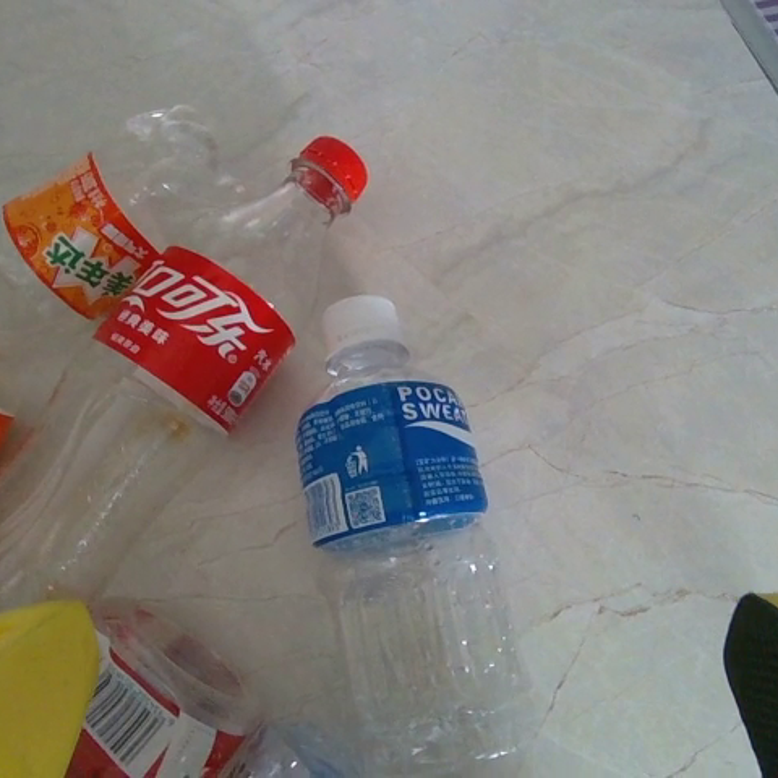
**Were the Coca-Cola bottle at [216, 333] and the orange-labelled bottle at [70, 243] swapped, would the camera then see the Coca-Cola bottle at [216, 333] to the left or right of the orange-labelled bottle at [70, 243]?**
left

**Which edge of the image, left or right, should be trimmed inward to remove the Coca-Cola bottle at [216, 333] while keeping the orange-labelled bottle at [70, 243]?**
right

